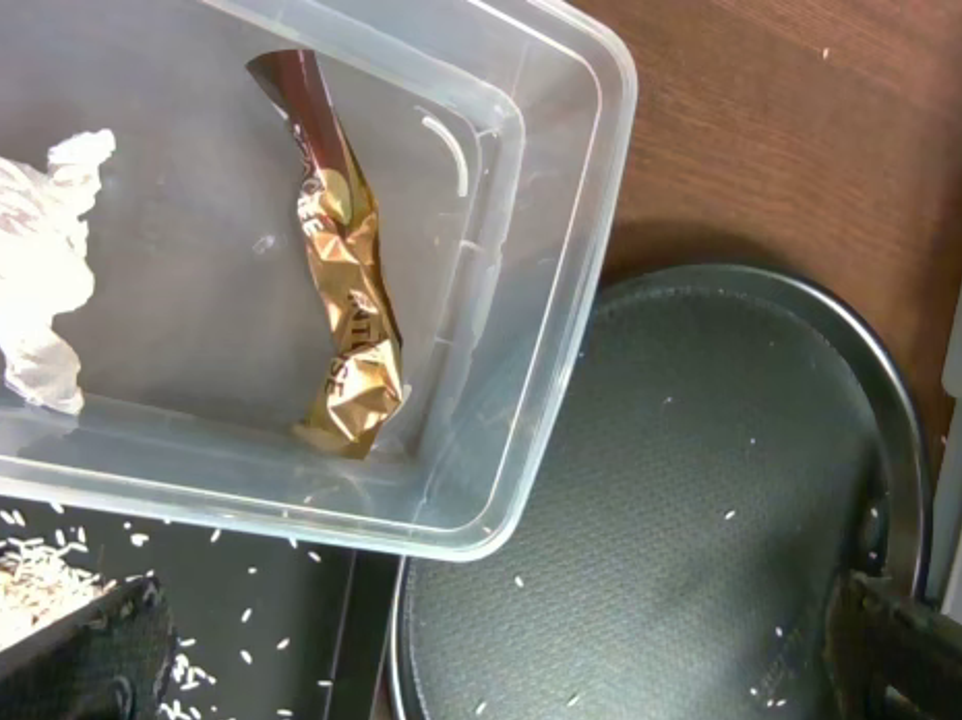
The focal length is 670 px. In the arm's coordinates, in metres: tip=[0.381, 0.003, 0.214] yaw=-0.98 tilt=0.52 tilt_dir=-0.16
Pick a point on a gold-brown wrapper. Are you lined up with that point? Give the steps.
Gold-brown wrapper: pixel (358, 402)
Going straight down, the gripper lands at: (325, 416)
Gap right in the image ≈ 0.013 m
Gap up in the image ≈ 0.006 m
Image right, in the arm's axes = (cos(yaw), sin(yaw)) = (cos(-0.98), sin(-0.98)) = (0.557, -0.830)
Image up, in the arm's axes = (-sin(yaw), cos(yaw)) = (0.830, 0.557)
Move = gap right × image right + gap up × image up = 0.013 × (0.557, -0.830) + 0.006 × (0.830, 0.557) = (0.012, -0.007) m
Goal = tip + move = (0.381, 0.003) + (0.012, -0.007) = (0.393, -0.004) m
Distance to move = √(0.012² + (-0.007)²) = 0.014 m
Lined up (within 0.02 m)? 0.014 < 0.02, so yes
